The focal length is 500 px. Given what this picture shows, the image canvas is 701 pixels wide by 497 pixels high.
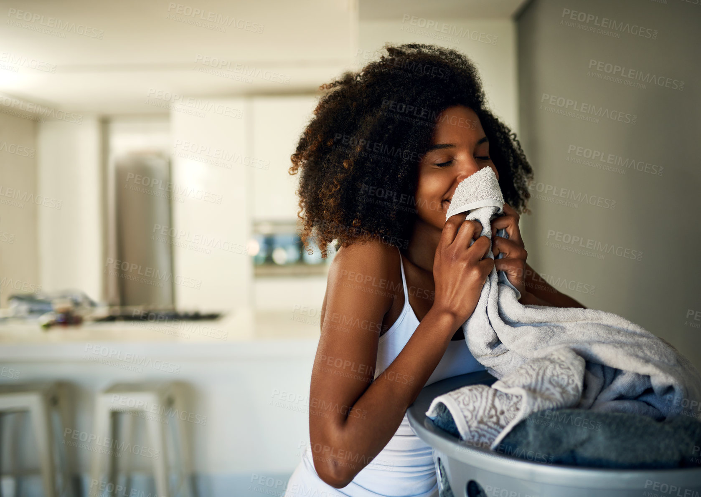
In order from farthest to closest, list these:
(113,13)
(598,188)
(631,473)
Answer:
(113,13) → (598,188) → (631,473)

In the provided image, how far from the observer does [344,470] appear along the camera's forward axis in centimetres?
69

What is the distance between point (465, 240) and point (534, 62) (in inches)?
69.0

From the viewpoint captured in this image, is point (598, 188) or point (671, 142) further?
point (598, 188)

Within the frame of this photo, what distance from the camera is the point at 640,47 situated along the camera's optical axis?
1.26 meters

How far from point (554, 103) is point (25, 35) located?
124 inches

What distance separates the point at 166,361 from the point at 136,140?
3.35m

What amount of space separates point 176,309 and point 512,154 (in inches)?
94.9

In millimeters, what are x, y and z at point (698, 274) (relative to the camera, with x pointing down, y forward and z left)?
(55, 1033, -722)

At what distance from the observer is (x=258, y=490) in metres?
2.31

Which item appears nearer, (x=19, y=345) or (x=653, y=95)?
(x=653, y=95)

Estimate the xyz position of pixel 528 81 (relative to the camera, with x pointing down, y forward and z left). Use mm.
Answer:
(-762, 2268, -811)

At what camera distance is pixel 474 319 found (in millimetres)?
723

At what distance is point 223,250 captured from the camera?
421 cm

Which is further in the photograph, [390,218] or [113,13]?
[113,13]

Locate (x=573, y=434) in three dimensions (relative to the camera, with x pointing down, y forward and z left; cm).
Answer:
(17, 46, -21)

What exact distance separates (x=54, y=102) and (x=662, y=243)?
493cm

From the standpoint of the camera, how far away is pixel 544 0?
2.04 m

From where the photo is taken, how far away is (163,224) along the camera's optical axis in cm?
464

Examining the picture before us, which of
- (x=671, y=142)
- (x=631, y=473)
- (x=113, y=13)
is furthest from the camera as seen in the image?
(x=113, y=13)

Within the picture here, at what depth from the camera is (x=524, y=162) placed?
1.30 meters

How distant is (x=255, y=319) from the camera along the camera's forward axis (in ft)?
8.74

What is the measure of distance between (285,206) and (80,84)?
192 cm
